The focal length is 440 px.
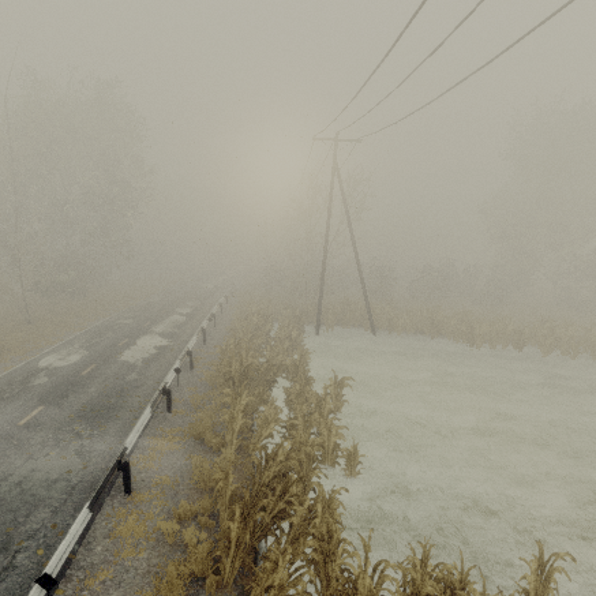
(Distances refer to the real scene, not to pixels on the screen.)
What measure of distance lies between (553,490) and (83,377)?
659 inches

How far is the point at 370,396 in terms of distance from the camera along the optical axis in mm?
19039

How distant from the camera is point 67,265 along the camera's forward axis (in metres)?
34.2

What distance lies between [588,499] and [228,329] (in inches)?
817

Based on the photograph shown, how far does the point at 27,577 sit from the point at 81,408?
7.74m

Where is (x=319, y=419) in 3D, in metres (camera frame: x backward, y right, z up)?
(-12.63, 0.57, -3.58)

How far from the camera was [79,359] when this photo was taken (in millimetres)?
19749

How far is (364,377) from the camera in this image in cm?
2153

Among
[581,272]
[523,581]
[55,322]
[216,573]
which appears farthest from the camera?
[581,272]

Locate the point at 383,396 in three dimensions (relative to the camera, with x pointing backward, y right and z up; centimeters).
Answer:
(-1911, 359, -431)

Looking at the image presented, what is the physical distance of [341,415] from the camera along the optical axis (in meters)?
16.9

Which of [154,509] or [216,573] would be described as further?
[154,509]

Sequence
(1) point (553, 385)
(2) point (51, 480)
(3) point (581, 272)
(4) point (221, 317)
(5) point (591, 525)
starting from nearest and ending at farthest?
1. (2) point (51, 480)
2. (5) point (591, 525)
3. (1) point (553, 385)
4. (4) point (221, 317)
5. (3) point (581, 272)

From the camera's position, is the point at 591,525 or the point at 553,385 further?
the point at 553,385

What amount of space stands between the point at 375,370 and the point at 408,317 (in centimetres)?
972

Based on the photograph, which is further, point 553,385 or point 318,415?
point 553,385

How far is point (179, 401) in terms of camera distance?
15790mm

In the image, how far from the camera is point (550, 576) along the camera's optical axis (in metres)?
7.44

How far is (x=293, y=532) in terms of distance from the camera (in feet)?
26.9
